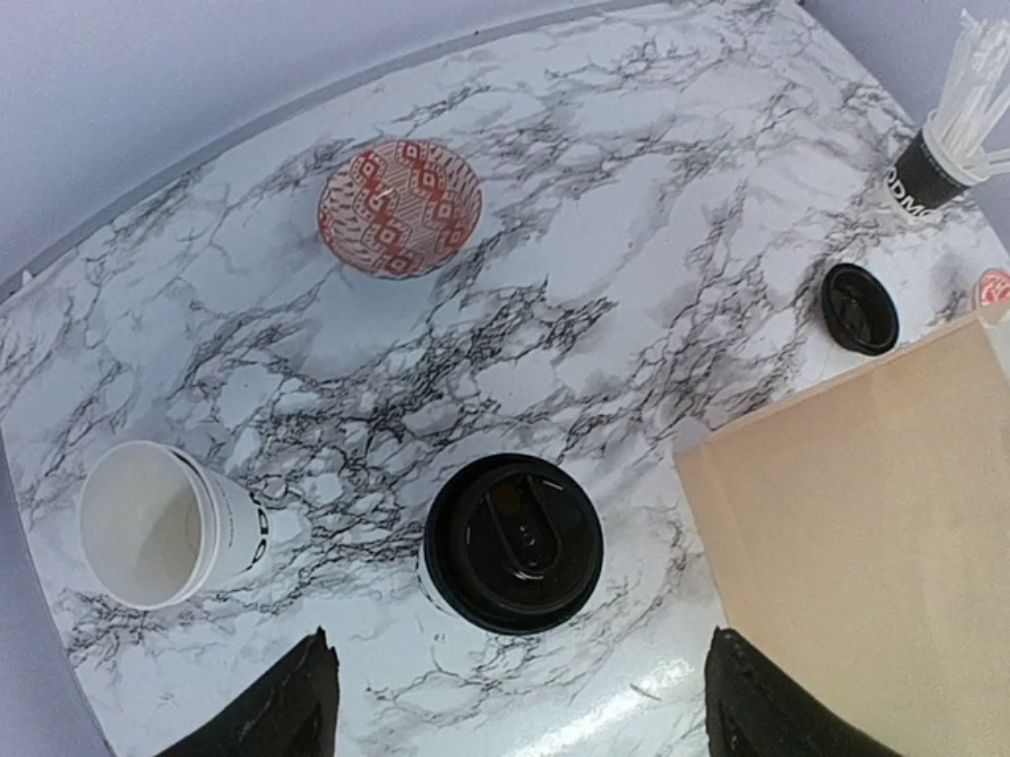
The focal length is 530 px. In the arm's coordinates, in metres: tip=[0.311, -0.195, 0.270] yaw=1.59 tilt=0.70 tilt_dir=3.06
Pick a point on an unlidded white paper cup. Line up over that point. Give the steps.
Unlidded white paper cup: at (134, 497)
Spot straight below the gripper: (495, 588)
Error right in the picture ~ -0.197 m
Error up in the picture ~ 0.035 m
Picture right, in the arm's axes = (cos(yaw), sin(yaw)) = (cos(1.59), sin(1.59)) = (-0.019, 1.000)
Picture up, in the arm's axes = (-sin(yaw), cos(yaw)) = (-1.000, -0.019)
Move = error right * picture right + error up * picture up = -0.197 * (-0.019, 1.000) + 0.035 * (-1.000, -0.019) = (-0.031, -0.198) m
Target = tip + move = (0.311, -0.195) + (-0.031, -0.198) = (0.280, -0.393) m
Distance to move = sqrt((-0.031)**2 + (-0.198)**2) = 0.200 m
Already lined up (within 0.02 m)? 0.200 >= 0.02, so no
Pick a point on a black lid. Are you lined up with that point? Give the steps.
Black lid: at (513, 535)
Spot straight below the gripper: (495, 588)
Error right in the picture ~ 0.008 m
Error up in the picture ~ 0.025 m
Picture right, in the arm's axes = (cos(yaw), sin(yaw)) = (cos(1.59), sin(1.59)) = (-0.019, 1.000)
Picture up, in the arm's axes = (-sin(yaw), cos(yaw)) = (-1.000, -0.019)
Move = error right * picture right + error up * picture up = 0.008 * (-0.019, 1.000) + 0.025 * (-1.000, -0.019) = (-0.025, 0.008) m
Target = tip + move = (0.311, -0.195) + (-0.025, 0.008) = (0.286, -0.187) m
Distance to move = sqrt((-0.025)**2 + 0.008**2) = 0.026 m
Lined up (within 0.02 m)? 0.026 >= 0.02, so no
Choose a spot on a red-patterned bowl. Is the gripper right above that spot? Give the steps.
Red-patterned bowl: at (401, 205)
Spot straight below the gripper: (495, 588)
Error right in the picture ~ -0.071 m
Error up in the picture ~ 0.275 m
Picture right, in the arm's axes = (cos(yaw), sin(yaw)) = (cos(1.59), sin(1.59)) = (-0.019, 1.000)
Picture up, in the arm's axes = (-sin(yaw), cos(yaw)) = (-1.000, -0.019)
Move = error right * picture right + error up * picture up = -0.071 * (-0.019, 1.000) + 0.275 * (-1.000, -0.019) = (-0.274, -0.076) m
Target = tip + move = (0.311, -0.195) + (-0.274, -0.076) = (0.037, -0.271) m
Distance to move = sqrt((-0.274)**2 + (-0.076)**2) = 0.284 m
Lined up (within 0.02 m)? 0.284 >= 0.02, so no
